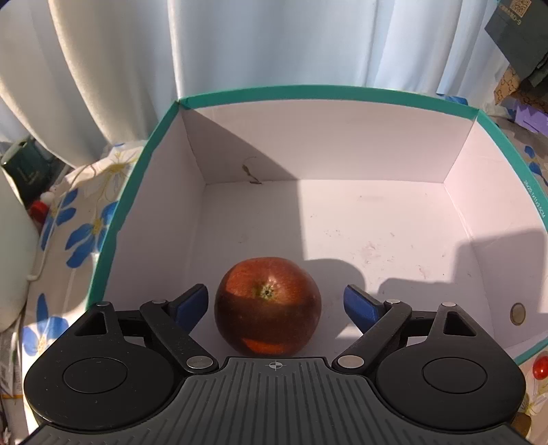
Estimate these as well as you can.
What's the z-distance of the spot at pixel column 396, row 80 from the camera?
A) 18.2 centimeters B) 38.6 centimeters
B) 38.6 centimeters
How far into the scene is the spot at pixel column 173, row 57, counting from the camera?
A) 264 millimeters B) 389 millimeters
A) 264 millimeters
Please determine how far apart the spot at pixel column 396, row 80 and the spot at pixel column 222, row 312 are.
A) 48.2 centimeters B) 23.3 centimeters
A) 48.2 centimeters
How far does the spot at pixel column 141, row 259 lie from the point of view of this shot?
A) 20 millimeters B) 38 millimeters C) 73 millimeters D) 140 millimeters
D) 140 millimeters
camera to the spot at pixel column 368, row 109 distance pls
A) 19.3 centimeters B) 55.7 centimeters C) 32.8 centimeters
A) 19.3 centimeters
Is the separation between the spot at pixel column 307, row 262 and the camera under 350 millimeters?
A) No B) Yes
B) Yes
